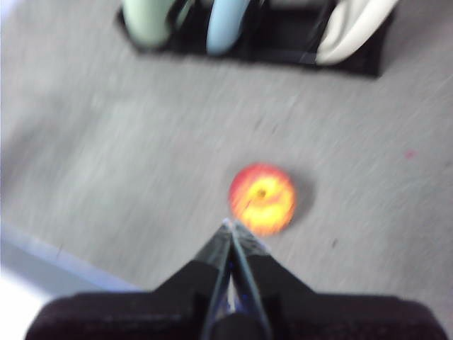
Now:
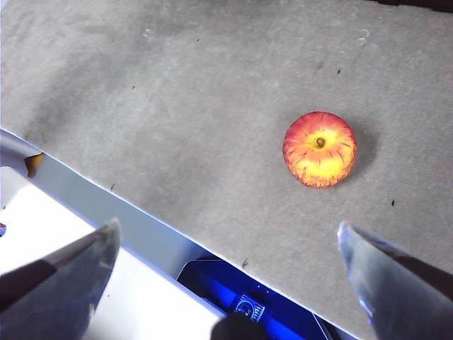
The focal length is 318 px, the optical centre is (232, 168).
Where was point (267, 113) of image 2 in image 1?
[214, 169]
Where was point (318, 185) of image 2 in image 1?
[265, 232]
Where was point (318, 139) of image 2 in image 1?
[259, 190]
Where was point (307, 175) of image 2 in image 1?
[253, 223]
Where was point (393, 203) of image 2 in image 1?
[334, 244]
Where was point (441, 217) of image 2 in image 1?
[376, 252]
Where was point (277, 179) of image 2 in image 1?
hidden
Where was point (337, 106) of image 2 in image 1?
[276, 159]
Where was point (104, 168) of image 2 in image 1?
[48, 237]
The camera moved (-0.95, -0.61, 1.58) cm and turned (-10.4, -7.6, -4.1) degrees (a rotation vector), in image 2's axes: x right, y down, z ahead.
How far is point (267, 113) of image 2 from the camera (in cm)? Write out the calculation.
In image 1: (214, 169)
Lens distortion: small
With the camera's turn undone = (214, 169) rotated by (10.4, 7.6, 4.1) degrees = (258, 111)
Shift in x = 258 - 267 = -9 px, too small to triangulate
Estimated depth ≈ 39.6 cm
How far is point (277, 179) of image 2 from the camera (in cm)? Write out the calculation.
In image 1: hidden, so can't triangulate
Estimated depth ≈ 36.4 cm
